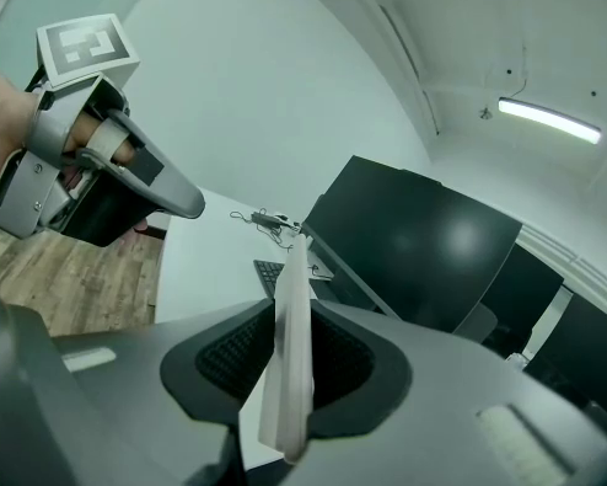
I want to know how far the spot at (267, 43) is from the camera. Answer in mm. 885 millimetres
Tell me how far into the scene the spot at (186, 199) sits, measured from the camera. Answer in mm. 124 millimetres
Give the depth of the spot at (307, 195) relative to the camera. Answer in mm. 1756 millimetres
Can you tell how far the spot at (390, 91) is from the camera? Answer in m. 1.618 metres
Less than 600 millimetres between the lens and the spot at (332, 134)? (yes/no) No
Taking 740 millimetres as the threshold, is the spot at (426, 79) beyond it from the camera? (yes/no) Yes
